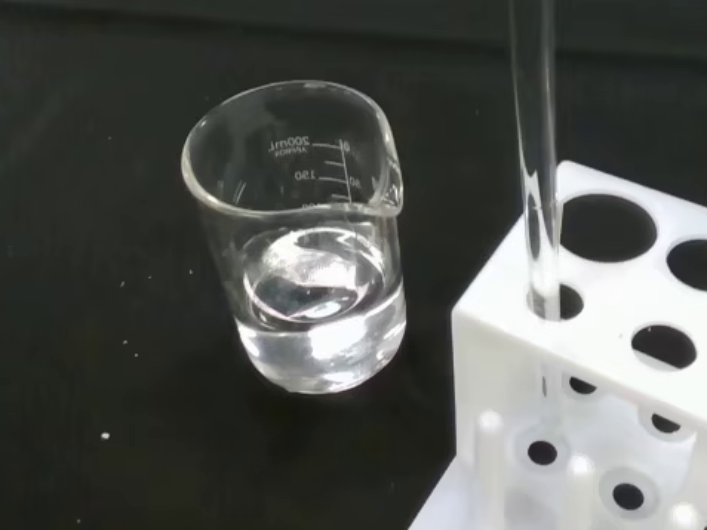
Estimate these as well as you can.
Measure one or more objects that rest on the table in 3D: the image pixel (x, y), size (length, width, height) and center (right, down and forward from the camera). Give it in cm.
- clear glass beaker: [297, 187], [6.7, 6.4, 10.0], [-1.6, -0.6, 32.4] cm

